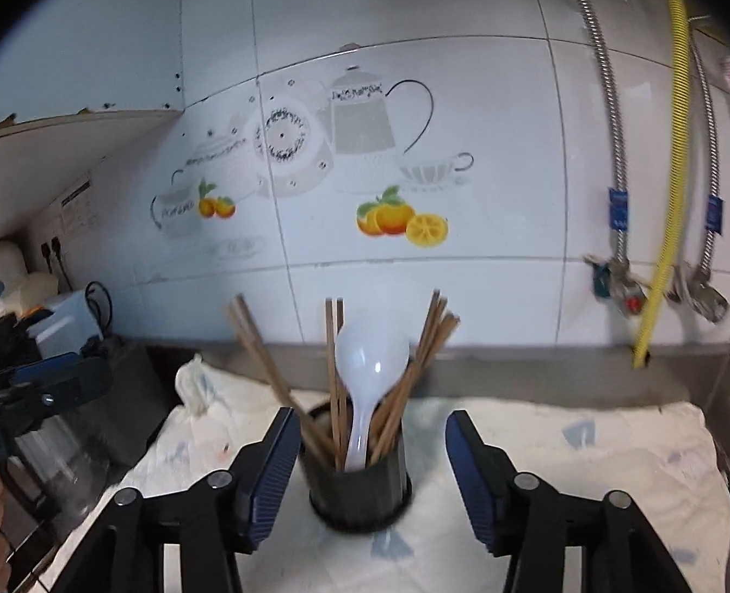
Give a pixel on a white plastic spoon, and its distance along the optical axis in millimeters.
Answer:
[367, 369], 316 millimeters

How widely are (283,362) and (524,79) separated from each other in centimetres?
45.1

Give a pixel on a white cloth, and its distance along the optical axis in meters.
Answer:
(560,473), 0.292 meters

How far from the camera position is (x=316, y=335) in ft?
1.440

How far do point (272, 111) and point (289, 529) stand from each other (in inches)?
18.42

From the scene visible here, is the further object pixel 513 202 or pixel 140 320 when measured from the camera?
pixel 140 320

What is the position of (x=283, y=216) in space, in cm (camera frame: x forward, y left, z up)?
(38.6, 9.8, 9.8)

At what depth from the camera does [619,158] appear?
228mm

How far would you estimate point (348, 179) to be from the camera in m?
0.351

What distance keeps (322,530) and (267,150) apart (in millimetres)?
429

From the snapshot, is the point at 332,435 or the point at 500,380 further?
the point at 500,380

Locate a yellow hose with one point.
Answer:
(666, 244)

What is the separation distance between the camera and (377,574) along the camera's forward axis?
22.9 cm

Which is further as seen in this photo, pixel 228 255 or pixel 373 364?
pixel 228 255

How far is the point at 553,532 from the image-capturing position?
0.164ft

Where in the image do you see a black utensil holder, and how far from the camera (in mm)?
(360, 490), 248 mm

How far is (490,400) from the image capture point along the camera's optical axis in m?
0.370

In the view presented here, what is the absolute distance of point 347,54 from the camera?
11.57 inches

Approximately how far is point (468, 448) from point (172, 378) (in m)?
0.576

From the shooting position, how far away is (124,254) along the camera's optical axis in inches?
19.11

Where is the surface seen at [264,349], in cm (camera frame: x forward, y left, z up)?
(28.7, 9.1, -4.6)
